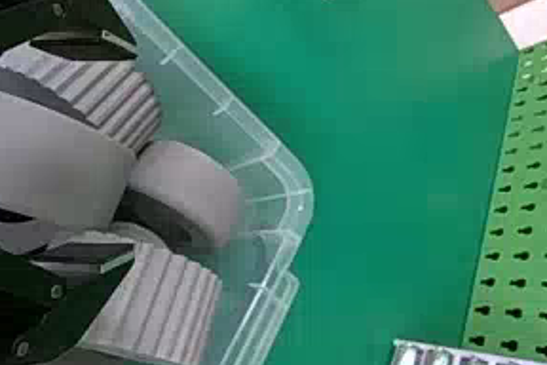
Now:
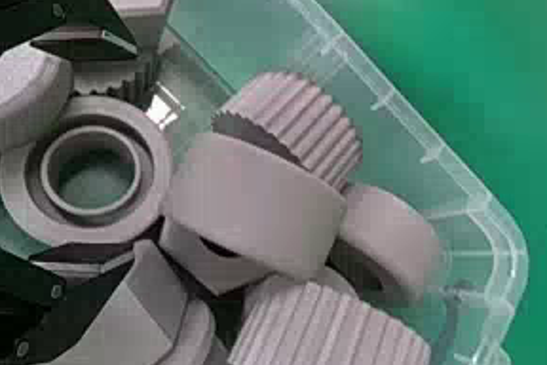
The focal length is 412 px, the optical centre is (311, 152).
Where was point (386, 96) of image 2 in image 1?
[173, 50]
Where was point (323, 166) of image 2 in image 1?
[113, 122]
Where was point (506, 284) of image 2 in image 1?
[294, 218]
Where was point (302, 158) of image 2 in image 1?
[88, 115]
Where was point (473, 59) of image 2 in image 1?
[286, 26]
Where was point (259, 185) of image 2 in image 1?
[20, 137]
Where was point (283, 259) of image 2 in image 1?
[57, 211]
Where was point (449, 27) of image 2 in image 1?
out of view
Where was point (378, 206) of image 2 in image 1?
[178, 160]
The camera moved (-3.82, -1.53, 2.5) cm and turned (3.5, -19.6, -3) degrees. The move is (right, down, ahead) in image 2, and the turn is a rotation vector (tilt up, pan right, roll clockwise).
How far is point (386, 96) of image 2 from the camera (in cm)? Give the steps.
Same point in image 1: (173, 50)
Lens distortion: small
Without the rotation = (173, 50) rotated by (-3.5, 19.6, 3) degrees = (324, 78)
Shift in x = 324 - 386 = -62 px
Pixels from centre = 324 - 311 = 13 px
Depth = (focal length * move right - pixels from centre * move ahead) / shift = (412 * (-3.82) - 13 * 2.5) / (-62) = (-1573.84 - 32.5) / (-62) = -1606.34 / (-62) = 25.9 cm
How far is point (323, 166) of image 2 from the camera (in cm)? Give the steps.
Same point in image 1: (113, 122)
Lens distortion: small
Without the rotation = (113, 122) rotated by (-3.5, 19.6, 3) degrees = (268, 143)
Shift in x = 268 - 323 = -55 px
Pixels from centre = 268 - 311 = -43 px
Depth = (focal length * move right - pixels from centre * move ahead) / shift = (412 * (-3.82) - (-43) * 2.5) / (-55) = (-1573.84 - (-107.5)) / (-55) = -1466.34 / (-55) = 26.7 cm
